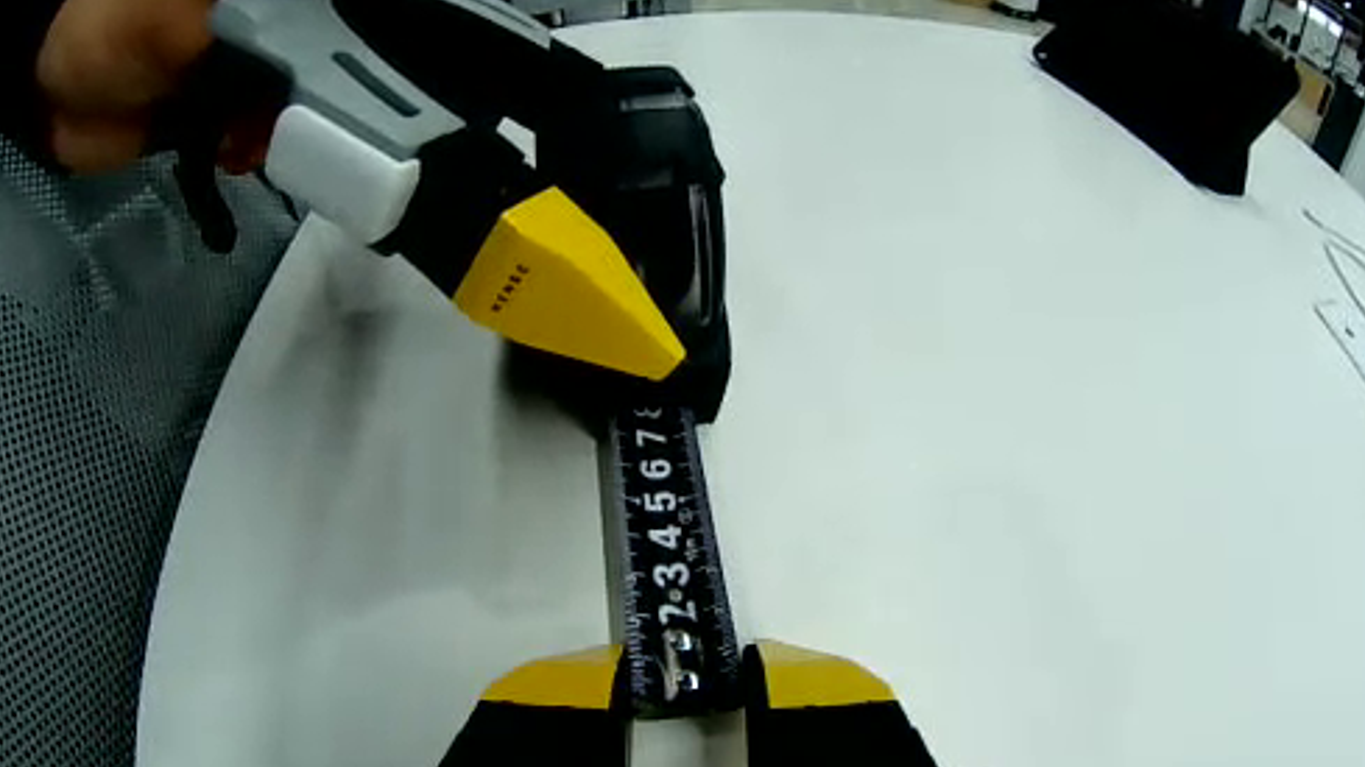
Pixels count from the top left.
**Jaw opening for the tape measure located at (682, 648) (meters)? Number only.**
0.024

